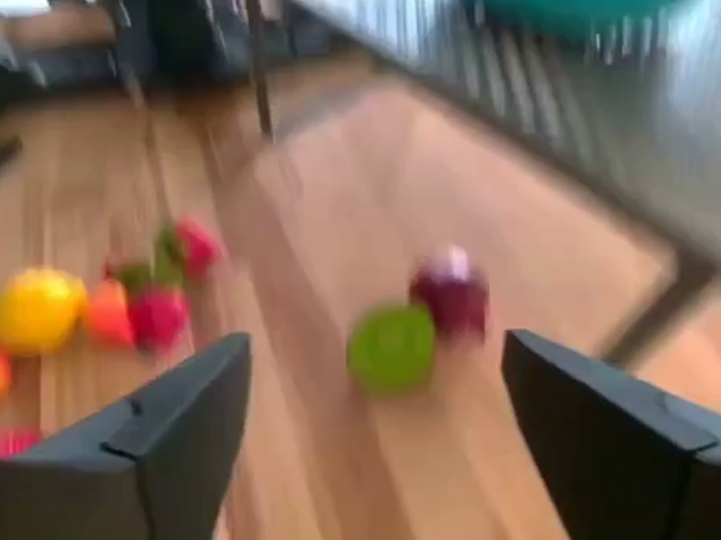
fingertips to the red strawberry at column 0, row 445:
9 inches
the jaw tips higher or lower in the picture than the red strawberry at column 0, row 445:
higher
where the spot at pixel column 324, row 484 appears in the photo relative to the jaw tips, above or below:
below
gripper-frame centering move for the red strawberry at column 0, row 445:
7 inches left, 4 inches down
